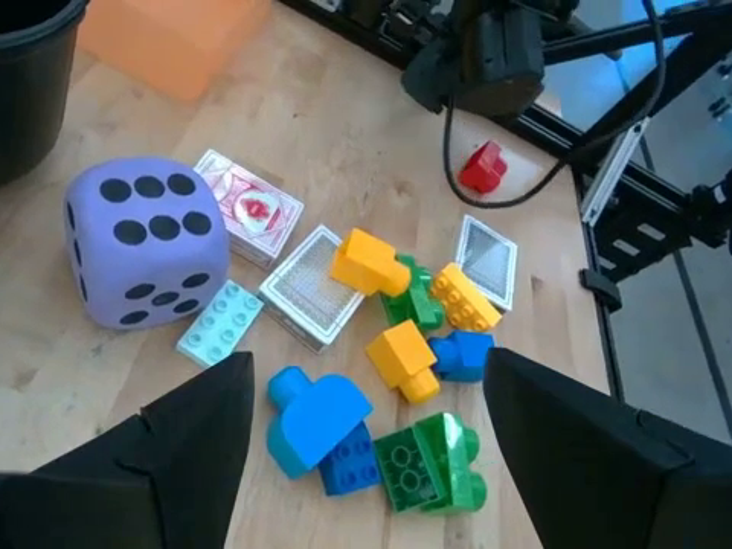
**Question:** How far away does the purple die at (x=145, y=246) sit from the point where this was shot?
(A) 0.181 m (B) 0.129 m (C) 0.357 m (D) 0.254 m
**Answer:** D

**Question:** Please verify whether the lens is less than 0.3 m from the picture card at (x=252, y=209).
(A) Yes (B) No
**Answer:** B

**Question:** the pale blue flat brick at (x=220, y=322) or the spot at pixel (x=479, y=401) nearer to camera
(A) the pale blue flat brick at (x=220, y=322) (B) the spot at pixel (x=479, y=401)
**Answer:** A

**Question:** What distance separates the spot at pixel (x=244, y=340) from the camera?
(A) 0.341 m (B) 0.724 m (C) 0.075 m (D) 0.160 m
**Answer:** A

